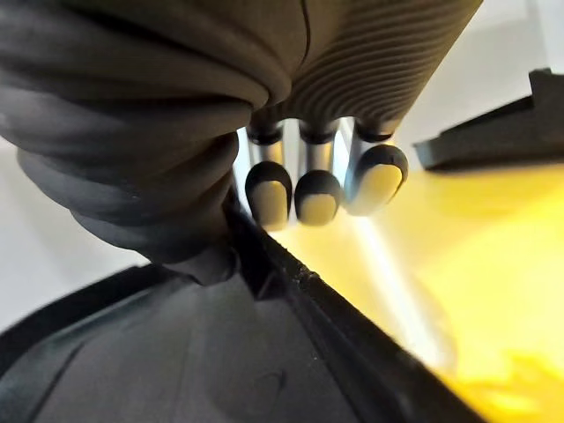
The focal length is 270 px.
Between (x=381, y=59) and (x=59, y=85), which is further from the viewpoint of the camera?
(x=381, y=59)

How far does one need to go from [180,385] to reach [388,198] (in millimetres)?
104

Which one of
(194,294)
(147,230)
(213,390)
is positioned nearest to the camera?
(147,230)

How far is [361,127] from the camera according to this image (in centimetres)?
9.8

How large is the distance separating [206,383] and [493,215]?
0.204m

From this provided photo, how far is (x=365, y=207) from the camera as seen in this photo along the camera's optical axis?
0.375ft

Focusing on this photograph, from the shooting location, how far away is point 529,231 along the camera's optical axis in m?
0.163

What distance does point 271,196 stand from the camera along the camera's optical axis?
0.102m

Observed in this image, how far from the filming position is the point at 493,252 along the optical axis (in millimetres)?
166

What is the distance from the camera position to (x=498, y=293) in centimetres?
14.8

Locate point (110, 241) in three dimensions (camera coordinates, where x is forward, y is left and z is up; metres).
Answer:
(0.068, 0.042, -0.005)

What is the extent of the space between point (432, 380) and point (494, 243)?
0.170 metres

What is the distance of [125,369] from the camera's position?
4.66 inches

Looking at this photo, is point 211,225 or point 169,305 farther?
point 169,305

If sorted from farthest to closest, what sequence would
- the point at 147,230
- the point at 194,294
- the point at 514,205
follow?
the point at 514,205 → the point at 194,294 → the point at 147,230

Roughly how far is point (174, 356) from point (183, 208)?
0.231ft

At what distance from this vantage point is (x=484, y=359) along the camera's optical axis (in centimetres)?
13.1

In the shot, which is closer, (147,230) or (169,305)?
(147,230)

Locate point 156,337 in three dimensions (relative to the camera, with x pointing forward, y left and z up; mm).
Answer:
(120, 54, -53)

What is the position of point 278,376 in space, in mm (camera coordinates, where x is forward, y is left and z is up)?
(73, -1, -43)

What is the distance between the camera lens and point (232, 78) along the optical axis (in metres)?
0.054

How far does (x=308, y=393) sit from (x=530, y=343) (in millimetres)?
129

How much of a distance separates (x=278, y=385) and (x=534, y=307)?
0.471 feet
